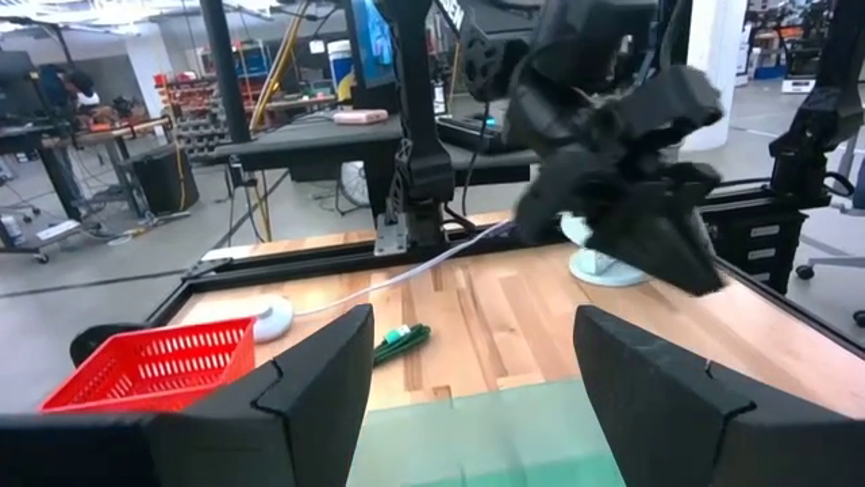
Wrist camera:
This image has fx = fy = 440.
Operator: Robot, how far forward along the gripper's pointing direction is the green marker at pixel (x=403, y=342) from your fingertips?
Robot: approximately 30.5 cm
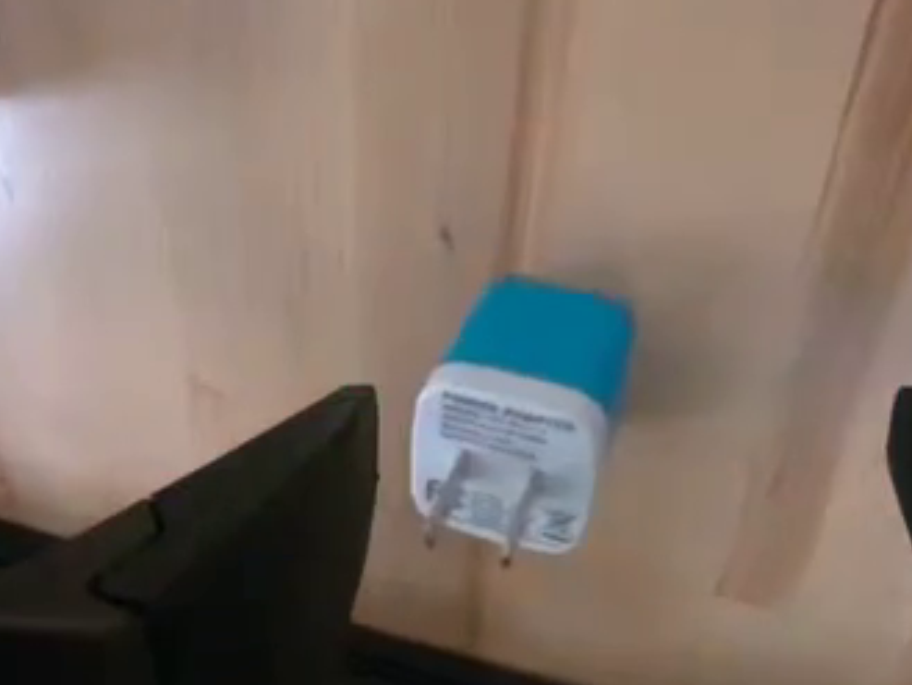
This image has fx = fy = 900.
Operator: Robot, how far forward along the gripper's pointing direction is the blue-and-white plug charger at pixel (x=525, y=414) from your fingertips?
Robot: approximately 3.4 cm
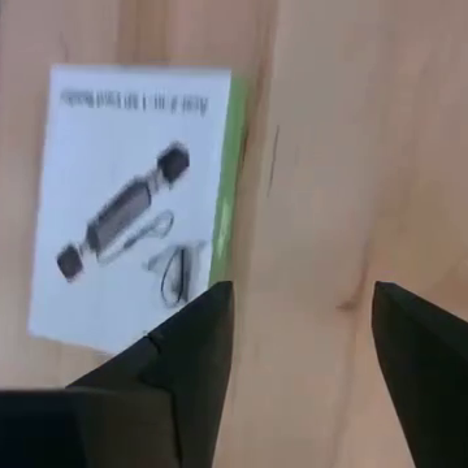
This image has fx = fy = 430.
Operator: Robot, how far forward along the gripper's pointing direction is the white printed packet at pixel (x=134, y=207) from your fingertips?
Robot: approximately 6.9 cm
